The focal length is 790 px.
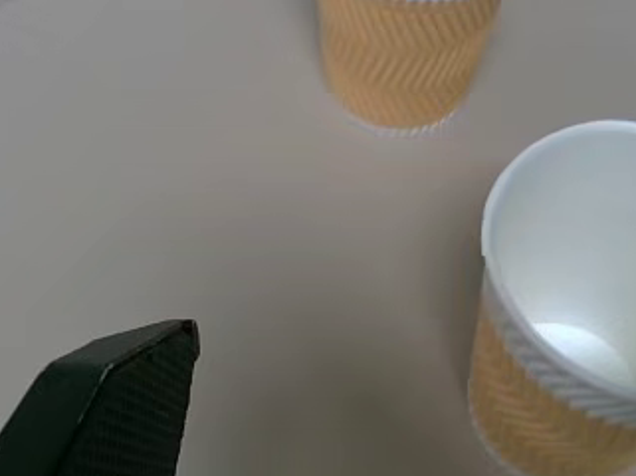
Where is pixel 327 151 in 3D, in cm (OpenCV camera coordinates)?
(0.4, -3.2, 29.5)

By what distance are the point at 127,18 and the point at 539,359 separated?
0.819 ft

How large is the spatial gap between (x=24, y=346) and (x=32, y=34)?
15.1 centimetres

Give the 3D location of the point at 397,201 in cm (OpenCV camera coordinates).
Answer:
(2.9, -1.3, 28.2)

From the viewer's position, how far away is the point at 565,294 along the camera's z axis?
0.226m

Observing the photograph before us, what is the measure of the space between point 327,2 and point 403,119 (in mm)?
52

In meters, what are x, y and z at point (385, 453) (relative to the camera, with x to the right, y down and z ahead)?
(0.020, 0.063, 0.224)

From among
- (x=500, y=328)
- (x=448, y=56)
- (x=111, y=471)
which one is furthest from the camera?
(x=448, y=56)

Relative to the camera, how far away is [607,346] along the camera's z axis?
22.8 centimetres

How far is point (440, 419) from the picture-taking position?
9.02 inches

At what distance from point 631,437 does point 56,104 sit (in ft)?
0.805

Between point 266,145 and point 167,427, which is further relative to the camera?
point 266,145

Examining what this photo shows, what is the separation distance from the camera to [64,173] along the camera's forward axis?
29.3 centimetres

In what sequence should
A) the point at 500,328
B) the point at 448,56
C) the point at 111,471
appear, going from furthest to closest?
the point at 448,56
the point at 500,328
the point at 111,471

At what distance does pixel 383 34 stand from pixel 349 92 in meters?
0.035

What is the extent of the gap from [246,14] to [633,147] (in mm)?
198

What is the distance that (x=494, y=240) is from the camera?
6.86 inches

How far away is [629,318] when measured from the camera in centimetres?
21.9

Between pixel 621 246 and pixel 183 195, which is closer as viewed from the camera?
pixel 621 246

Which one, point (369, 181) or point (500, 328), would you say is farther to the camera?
point (369, 181)

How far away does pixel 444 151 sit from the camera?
29.4cm

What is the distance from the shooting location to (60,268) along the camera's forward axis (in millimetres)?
268

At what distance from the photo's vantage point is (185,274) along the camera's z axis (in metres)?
0.266
